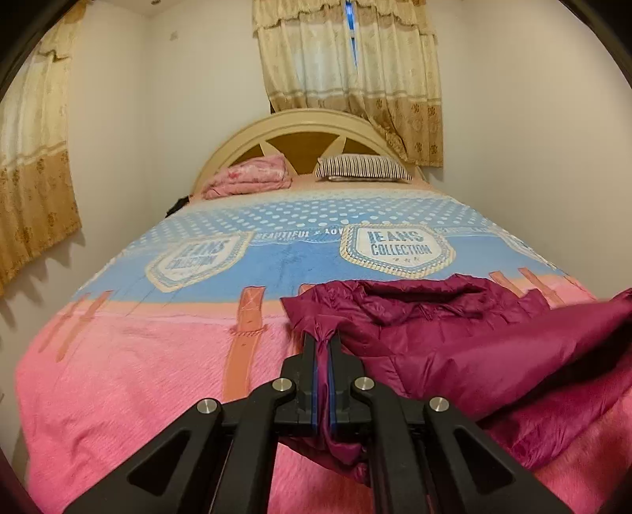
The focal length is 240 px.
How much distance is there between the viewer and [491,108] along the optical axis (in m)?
1.28

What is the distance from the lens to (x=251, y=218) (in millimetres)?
891

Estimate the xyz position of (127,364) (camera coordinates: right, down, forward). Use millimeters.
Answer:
(-318, 154, 291)

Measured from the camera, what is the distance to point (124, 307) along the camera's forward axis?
0.43 m

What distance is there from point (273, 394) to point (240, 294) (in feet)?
1.39

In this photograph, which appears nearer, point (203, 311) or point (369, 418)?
point (369, 418)

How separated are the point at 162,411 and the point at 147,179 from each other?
88.29 inches

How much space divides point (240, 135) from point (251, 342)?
176.0cm

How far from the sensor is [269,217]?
88.8 cm

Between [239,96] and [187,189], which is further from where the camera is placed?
[187,189]

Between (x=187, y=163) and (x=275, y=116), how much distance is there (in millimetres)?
847

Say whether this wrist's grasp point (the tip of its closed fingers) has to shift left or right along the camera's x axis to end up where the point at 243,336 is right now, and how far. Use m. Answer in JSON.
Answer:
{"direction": "left", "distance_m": 0.121}

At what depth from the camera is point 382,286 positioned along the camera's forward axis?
392 mm

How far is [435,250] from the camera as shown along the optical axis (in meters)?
0.60

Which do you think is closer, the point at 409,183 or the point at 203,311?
the point at 203,311

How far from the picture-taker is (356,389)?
73 mm

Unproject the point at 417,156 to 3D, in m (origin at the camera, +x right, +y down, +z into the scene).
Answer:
(0.773, -0.900, 1.623)

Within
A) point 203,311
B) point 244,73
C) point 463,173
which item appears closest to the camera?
point 203,311

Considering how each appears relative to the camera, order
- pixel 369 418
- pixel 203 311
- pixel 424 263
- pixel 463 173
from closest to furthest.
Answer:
pixel 369 418 < pixel 203 311 < pixel 424 263 < pixel 463 173

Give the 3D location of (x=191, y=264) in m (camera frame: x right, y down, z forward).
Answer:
(-0.341, -0.022, 0.595)

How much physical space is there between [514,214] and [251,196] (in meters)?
1.83

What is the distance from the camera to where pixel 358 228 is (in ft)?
2.45

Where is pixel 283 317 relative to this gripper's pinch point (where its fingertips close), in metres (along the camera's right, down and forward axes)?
(-0.058, 0.042, 0.277)

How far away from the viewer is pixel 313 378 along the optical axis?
3.24 inches

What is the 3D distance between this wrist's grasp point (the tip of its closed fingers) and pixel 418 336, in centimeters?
23.3

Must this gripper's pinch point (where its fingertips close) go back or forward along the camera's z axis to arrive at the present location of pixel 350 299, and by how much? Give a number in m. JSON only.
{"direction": "forward", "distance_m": 0.258}

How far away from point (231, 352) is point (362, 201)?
89.4 cm
